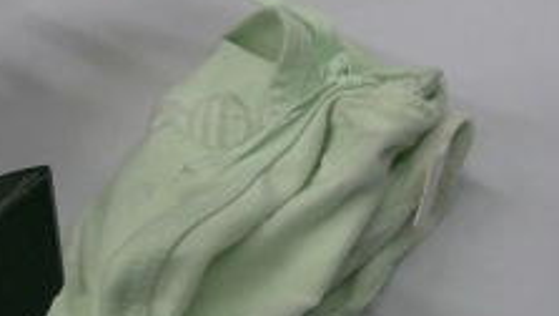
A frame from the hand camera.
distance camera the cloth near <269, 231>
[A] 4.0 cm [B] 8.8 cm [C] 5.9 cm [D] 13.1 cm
[D]
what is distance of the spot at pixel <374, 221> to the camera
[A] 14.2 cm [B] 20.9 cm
[A]
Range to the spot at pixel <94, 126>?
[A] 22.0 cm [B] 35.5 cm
[A]
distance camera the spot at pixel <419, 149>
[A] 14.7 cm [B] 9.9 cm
[A]
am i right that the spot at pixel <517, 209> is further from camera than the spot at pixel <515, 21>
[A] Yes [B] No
[B]
